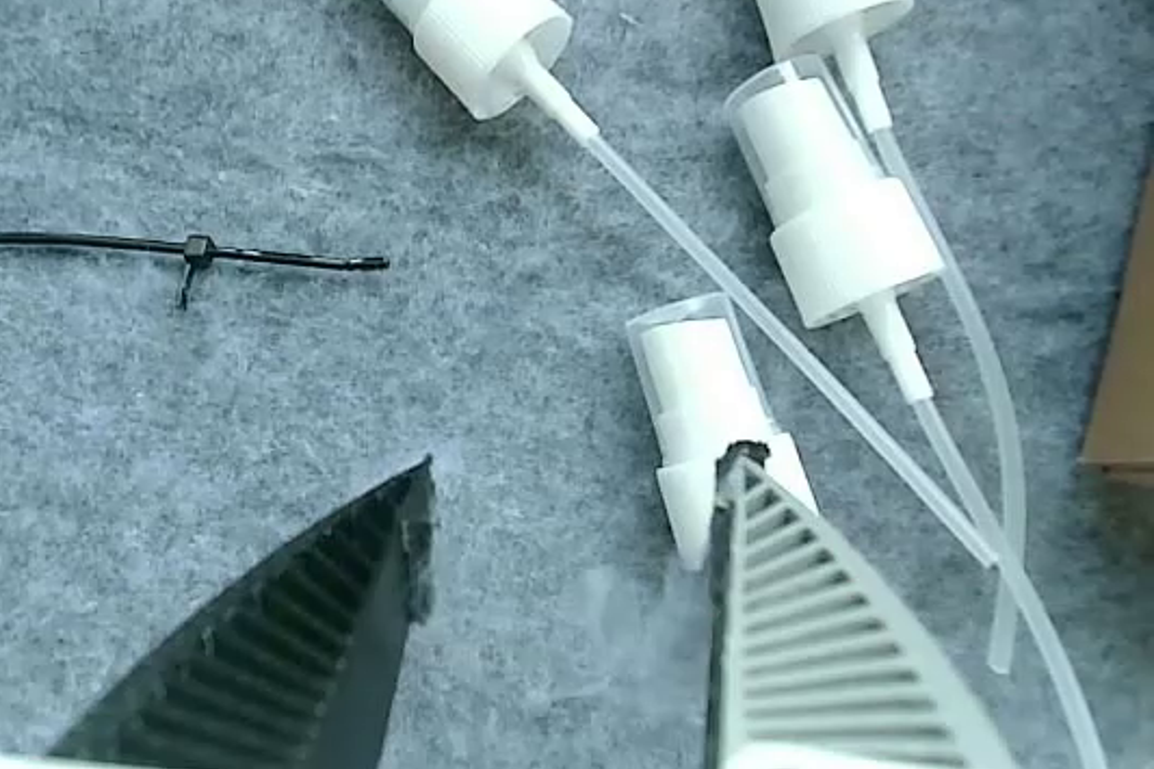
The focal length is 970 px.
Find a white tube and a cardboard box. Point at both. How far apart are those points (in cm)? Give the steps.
White tube: pixel (602, 152), depth ≈ 16.9 cm
Cardboard box: pixel (1118, 449), depth ≈ 14.9 cm
Gap in the image plane ≈ 9.0 cm
Depth gap = 16.9 - 14.9 = 2.0 cm
Straight-line distance = √(gap in the image plane² + depth gap²) = √(9.0² + 2.0²) = 9.2 cm
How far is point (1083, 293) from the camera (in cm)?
16.4
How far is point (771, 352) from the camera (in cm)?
16.9
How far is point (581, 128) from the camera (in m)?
0.163
